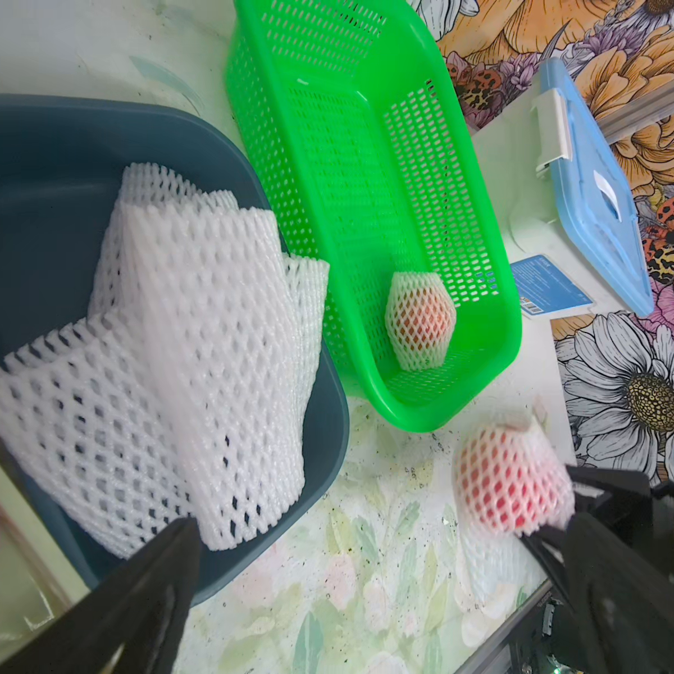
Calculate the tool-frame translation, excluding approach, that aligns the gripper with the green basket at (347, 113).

4.5 cm to the left, then 9.6 cm up

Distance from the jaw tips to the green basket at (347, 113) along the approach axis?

about 43.6 cm

